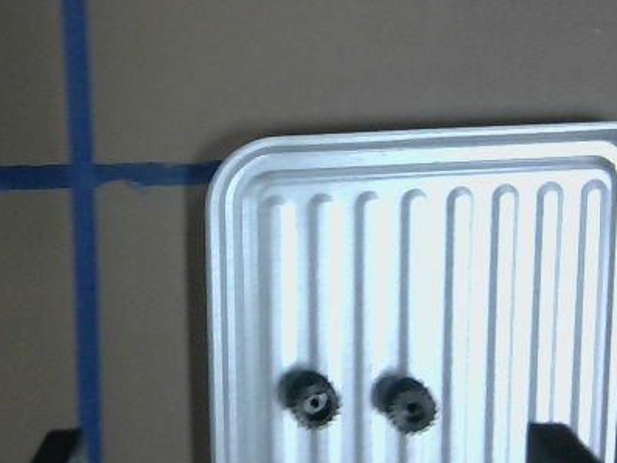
pixel 90,27 depth value	27.4 cm.
pixel 417,202 range from camera	31.0 cm.
pixel 170,319 camera depth	30.2 cm.
